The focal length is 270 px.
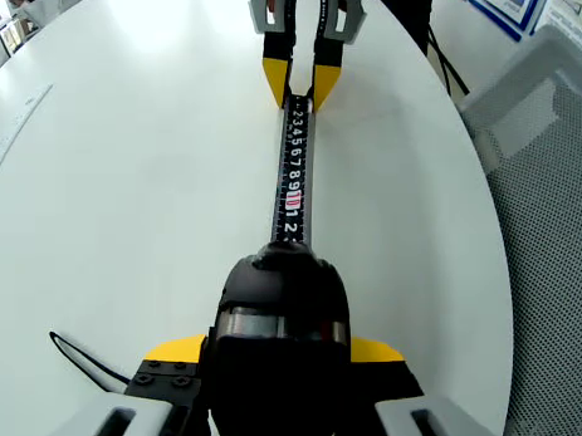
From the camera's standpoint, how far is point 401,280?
160 mm

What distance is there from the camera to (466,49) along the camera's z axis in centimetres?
143.2

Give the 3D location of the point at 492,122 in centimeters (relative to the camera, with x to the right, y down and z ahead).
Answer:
(23.1, -10.9, 22.3)

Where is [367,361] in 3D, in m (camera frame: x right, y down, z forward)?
(0.028, 0.052, 0.084)

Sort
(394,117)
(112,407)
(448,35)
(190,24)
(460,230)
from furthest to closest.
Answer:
1. (448,35)
2. (190,24)
3. (394,117)
4. (460,230)
5. (112,407)

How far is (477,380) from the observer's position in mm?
128

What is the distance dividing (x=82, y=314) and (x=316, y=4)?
56.0 centimetres

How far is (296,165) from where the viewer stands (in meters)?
0.179

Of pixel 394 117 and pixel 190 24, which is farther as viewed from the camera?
pixel 190 24

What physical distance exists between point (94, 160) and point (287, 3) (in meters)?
0.207

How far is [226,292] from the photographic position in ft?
0.249

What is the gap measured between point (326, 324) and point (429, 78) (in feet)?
1.134

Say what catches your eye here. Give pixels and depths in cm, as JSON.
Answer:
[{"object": "blade", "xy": [292, 170], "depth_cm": 17.8}, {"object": "black tape measure case", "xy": [275, 344], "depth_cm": 6.5}]

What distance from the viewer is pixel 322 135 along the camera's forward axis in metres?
0.209

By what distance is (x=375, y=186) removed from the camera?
7.50 inches

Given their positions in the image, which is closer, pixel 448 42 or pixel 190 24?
pixel 190 24

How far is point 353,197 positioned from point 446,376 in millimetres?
145

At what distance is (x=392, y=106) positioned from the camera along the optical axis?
23.8cm
